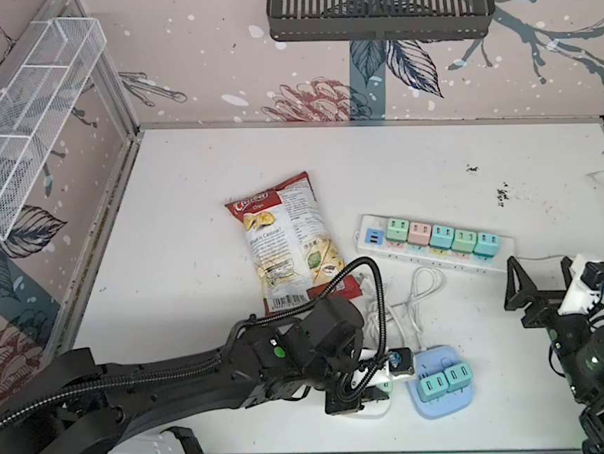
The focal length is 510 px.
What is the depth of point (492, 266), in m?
0.954
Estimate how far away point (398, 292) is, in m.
0.955
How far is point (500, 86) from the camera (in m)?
1.203
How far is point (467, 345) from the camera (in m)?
0.888
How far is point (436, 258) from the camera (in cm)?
96.9
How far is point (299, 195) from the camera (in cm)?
102.6
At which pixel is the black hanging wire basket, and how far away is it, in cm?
(306, 3), 95.6 cm
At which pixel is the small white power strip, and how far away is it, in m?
(411, 167), 1.127 m
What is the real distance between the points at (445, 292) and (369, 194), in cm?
26.1
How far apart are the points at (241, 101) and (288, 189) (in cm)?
31.1
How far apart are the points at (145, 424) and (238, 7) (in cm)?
77.8
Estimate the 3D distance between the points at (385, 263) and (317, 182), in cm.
24.4
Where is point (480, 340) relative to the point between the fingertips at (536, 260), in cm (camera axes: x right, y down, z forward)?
-6.6, 15.7, 9.0
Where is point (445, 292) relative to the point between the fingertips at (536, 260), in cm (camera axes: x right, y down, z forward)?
-11.5, 8.7, 15.3
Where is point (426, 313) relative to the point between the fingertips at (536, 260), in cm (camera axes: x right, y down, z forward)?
-15.5, 11.9, 12.1
